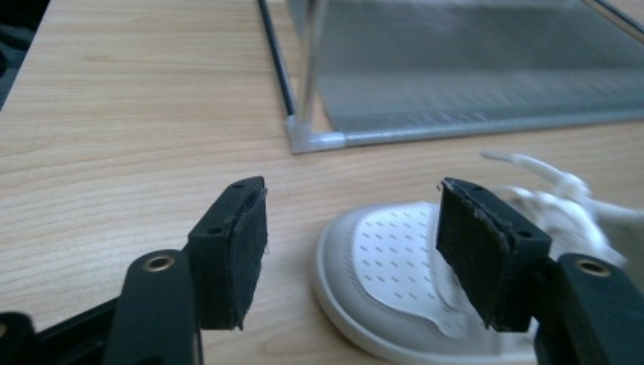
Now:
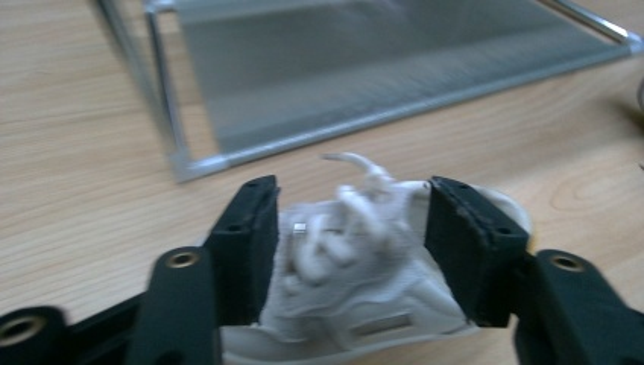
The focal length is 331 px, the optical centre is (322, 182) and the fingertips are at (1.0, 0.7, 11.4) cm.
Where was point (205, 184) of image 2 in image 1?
[320, 160]
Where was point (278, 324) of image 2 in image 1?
[443, 316]
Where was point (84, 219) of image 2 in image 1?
[201, 171]
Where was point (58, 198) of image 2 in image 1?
[175, 145]
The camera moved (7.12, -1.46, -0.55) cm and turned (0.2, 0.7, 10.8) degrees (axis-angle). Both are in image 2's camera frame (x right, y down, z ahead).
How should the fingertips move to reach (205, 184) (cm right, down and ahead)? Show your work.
Match in image 1: (320, 160)
Lens distortion: small
With the camera's turn undone = (320, 160) rotated by (-0.2, -0.7, -10.8) degrees = (312, 162)
Disparity in x = 312 − 205 = 107 px
Pixels from centre = 312 − 322 = -10 px
Depth = (focal length × move right − pixels from centre × move ahead) ÷ disparity = (331 × 7.12 − (-10) × (-0.55)) ÷ 107 = (2356.72 − 5.5) ÷ 107 = 2351.22 ÷ 107 = 22.0 cm
Right of the camera = (x − centre x) × depth ÷ focal length = (205 − 322) × 22.0 ÷ 331 = -7.8 cm
Down from the camera = (y − centre y) × depth ÷ focal length = (184 − 182) × 22.0 ÷ 331 = 0.1 cm
Offset = (right, down, depth) − fingertips = (-7.8, 0.1, 22.0) − (1.0, 0.7, 11.4) = (-8.8, -0.6, 10.6) cm
Would the fingertips close on that exact spot? no
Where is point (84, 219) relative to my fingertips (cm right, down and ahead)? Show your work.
Match in image 1: (201, 171)
Lens distortion: small
With the camera's turn undone = (201, 171) rotated by (-0.2, -0.7, -10.8) degrees = (197, 195)
Disparity in x = 197 − 84 = 113 px
Pixels from centre = 197 − 322 = -125 px
Depth = (focal length × move right − pixels from centre × move ahead) ÷ disparity = (331 × 7.12 − (-125) × (-0.55)) ÷ 113 = (2356.72 − 68.75) ÷ 113 = 2287.97 ÷ 113 = 20.2 cm
Right of the camera ≈ -14.7 cm
Down from the camera ≈ 2.3 cm
Offset = (right, down, depth) − fingertips = (-14.7, 2.3, 20.2) − (1.0, 0.7, 11.4) = (-15.7, 1.6, 8.8) cm
Would the fingertips close on that exact spot? no
